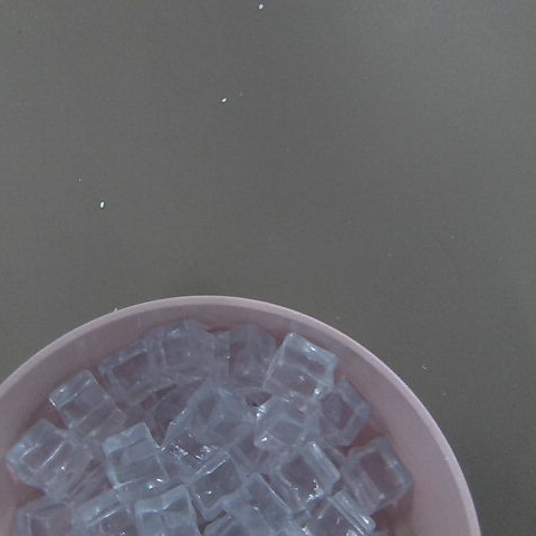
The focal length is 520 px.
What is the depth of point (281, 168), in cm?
30.2
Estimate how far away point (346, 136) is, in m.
0.31
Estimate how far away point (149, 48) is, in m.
0.31
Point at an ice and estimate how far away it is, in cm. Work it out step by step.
Location: (375, 475)
Edge pixels: (357, 448), (395, 506)
Size in pixels = √((395 − 357)² + (506 − 448)²) = 69 px
Physical size ≈ 2.9 cm
Distance from the camera = focal length × physical size ÷ size in pixels = 520 × 2.9 ÷ 69 = 21.9 cm
